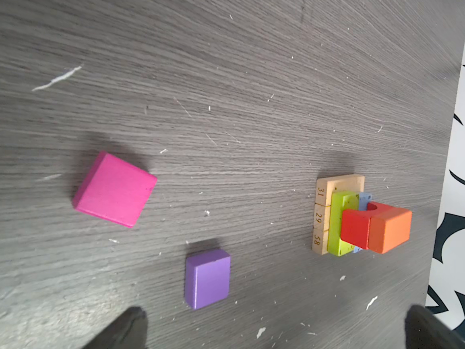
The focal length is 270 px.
Q: Suppose the wood block tower gets carried past the magenta cube at (115, 189) to its far side. Would it go left or right across the image?
A. left
B. right
A: A.
Q: For which would a laser rangefinder at the camera measure a longer light flight time: the magenta cube at (115, 189) or the wood block tower?
A. the wood block tower
B. the magenta cube
A: A.
Q: To put a marker next to the wood block tower on the side nearest the magenta cube at (115, 189), should it go on the right or left of the wood block tower in the photo?
A. right
B. left
A: B.
Q: Switching sharp focus from the wood block tower to the magenta cube at (115, 189), should the focus distance move farther or nearer?
A. farther
B. nearer
A: B.
